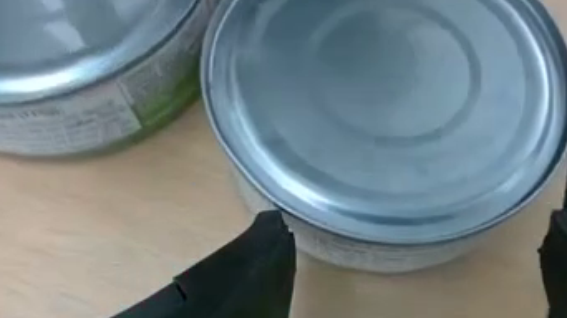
For this image, determine the depth of the silver tin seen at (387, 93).
Around 12 centimeters.
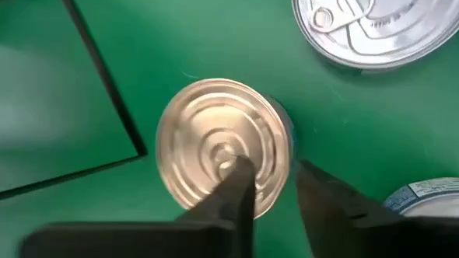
For this image, determine the depth of the gold tin seen at (223, 146).
Around 13 centimeters.
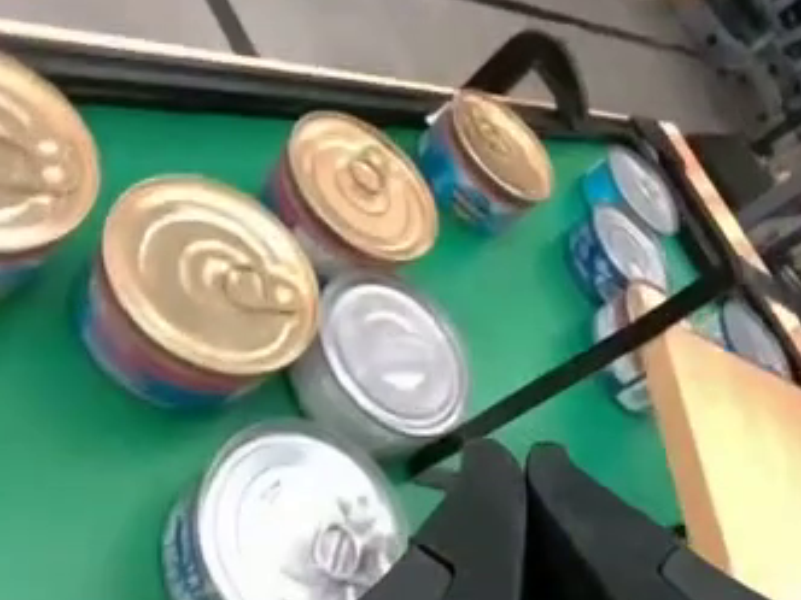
For this image, determine the depth of the silver tin seen at (293, 538).
Around 27 centimeters.
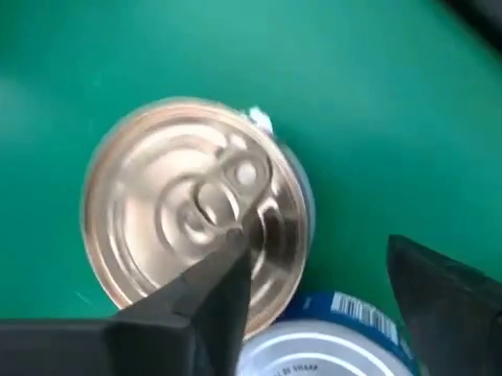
For this image, determine the depth of the blue-labelled tin seen at (316, 339).
Around 12 centimeters.
